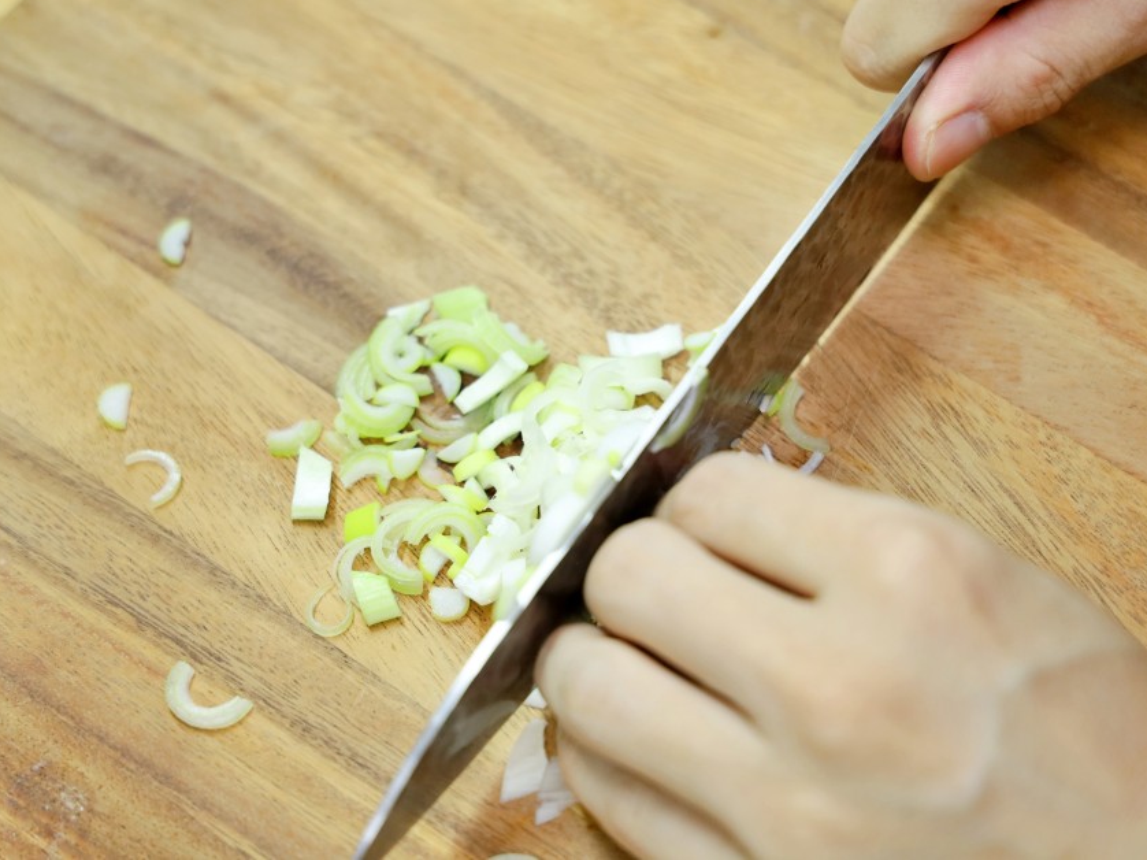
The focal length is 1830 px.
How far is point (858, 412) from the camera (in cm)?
40.0
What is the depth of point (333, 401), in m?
0.407
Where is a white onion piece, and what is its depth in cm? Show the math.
Position in the image: (199, 711)
Edges: (167, 685), (238, 721)
Span in the image = √((238 - 167)² + (721 - 685)²) = 80 px
True span ≈ 1.6 cm
Distance from the camera = focal length · true span / span in the image = 1830 · 1.6 / 80 = 36.6 cm
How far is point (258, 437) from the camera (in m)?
0.401
